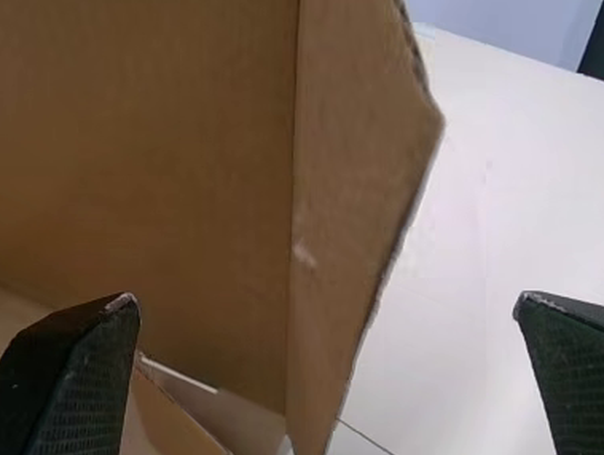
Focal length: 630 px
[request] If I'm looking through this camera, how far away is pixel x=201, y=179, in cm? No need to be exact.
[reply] 14
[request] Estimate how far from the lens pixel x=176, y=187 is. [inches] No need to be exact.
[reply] 6
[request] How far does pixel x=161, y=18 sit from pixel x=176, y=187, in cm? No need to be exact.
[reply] 5
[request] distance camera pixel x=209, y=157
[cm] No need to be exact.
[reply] 14
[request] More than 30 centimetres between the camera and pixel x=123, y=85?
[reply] No
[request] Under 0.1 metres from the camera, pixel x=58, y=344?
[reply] Yes
